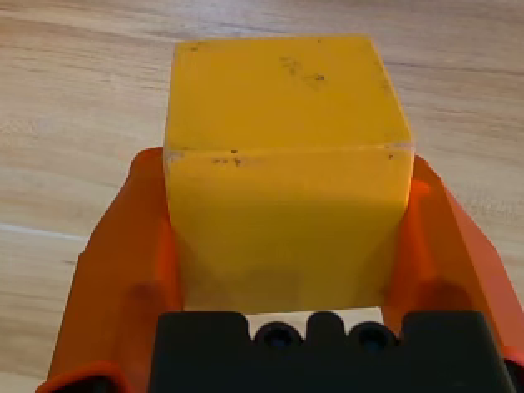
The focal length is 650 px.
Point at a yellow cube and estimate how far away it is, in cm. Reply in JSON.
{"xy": [290, 144], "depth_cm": 11.1}
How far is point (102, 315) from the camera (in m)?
0.097
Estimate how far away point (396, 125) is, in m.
0.115
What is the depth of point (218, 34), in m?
0.231
